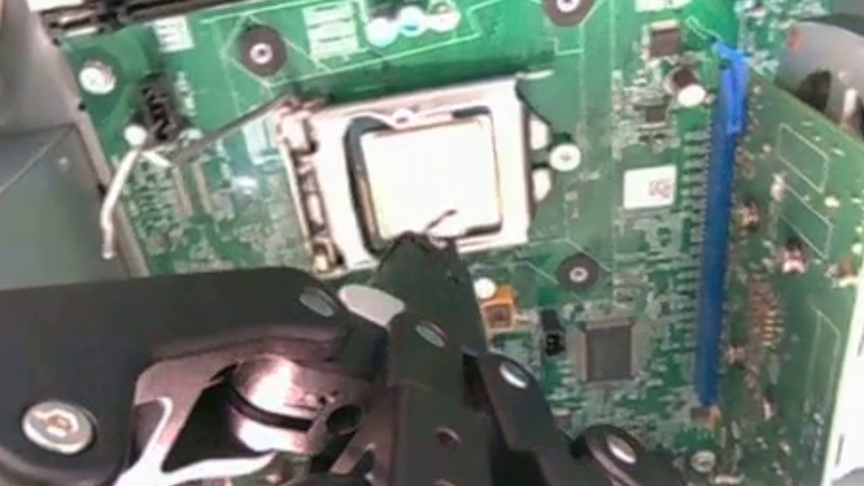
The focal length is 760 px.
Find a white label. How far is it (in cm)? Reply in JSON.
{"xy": [649, 187], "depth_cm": 20.3}
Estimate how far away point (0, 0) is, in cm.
18.5
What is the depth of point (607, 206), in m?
0.207
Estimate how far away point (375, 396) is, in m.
0.110
